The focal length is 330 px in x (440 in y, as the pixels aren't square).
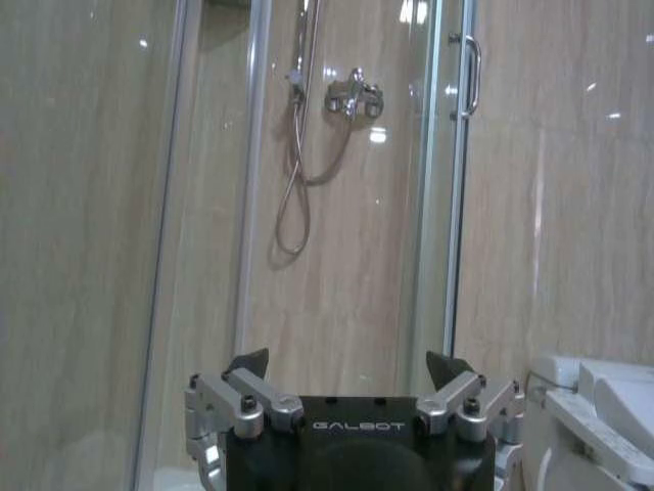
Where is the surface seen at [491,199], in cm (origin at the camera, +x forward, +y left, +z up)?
(108.5, -53.9, 12.7)

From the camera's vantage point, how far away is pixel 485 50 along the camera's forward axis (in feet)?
3.601

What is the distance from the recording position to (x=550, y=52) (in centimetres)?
110.6

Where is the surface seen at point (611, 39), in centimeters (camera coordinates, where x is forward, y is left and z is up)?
(109.9, -95.5, 53.2)

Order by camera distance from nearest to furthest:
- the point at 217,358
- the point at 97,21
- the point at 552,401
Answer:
the point at 97,21
the point at 552,401
the point at 217,358

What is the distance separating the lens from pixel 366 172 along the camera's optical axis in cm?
109.0

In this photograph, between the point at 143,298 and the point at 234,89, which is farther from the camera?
the point at 234,89

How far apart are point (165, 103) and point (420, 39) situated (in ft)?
2.732

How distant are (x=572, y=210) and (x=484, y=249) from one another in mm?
310

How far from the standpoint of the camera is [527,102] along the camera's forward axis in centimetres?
110.3

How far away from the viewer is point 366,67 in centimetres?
112.1

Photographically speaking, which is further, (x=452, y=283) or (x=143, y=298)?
(x=143, y=298)

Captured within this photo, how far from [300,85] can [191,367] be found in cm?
73.7

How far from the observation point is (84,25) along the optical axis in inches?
23.66

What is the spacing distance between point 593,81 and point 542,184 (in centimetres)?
31.9

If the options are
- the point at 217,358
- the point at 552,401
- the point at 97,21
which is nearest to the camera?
the point at 97,21

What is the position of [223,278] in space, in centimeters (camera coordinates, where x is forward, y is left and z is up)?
(105.8, 33.1, -6.5)

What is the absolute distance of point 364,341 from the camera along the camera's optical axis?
3.410ft

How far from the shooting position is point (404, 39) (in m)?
1.133

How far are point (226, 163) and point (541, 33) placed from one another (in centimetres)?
110.9

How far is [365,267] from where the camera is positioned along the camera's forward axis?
1.060m

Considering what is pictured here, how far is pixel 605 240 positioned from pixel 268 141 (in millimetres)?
1119

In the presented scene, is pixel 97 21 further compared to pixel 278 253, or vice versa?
pixel 278 253
